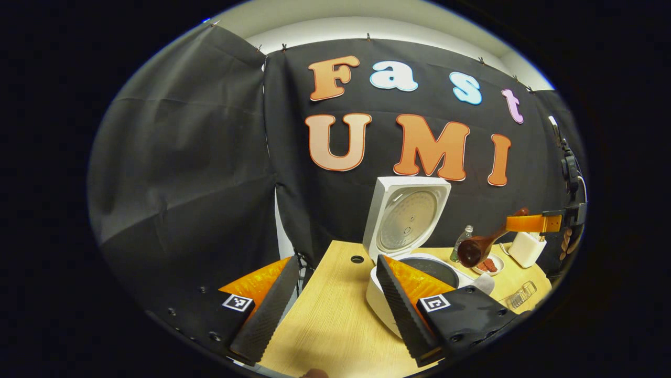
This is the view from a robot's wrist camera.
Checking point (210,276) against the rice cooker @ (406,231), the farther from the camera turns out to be point (210,276).
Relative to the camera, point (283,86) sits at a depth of 80.9 centimeters.
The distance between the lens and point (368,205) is 84.2 centimeters.
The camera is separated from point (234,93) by 58.9 centimeters.
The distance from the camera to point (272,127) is 87.2 centimeters.
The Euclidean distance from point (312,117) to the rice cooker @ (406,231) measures 76.0 centimeters.
